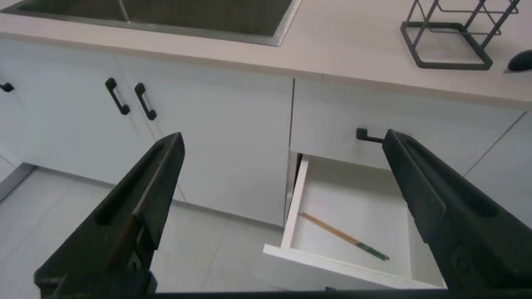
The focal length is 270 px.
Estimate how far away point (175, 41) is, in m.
0.531
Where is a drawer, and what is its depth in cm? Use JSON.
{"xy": [457, 128], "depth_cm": 48.8}
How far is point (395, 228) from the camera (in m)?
0.731
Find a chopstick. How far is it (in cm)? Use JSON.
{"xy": [311, 218], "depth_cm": 74.5}
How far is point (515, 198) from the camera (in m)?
0.581
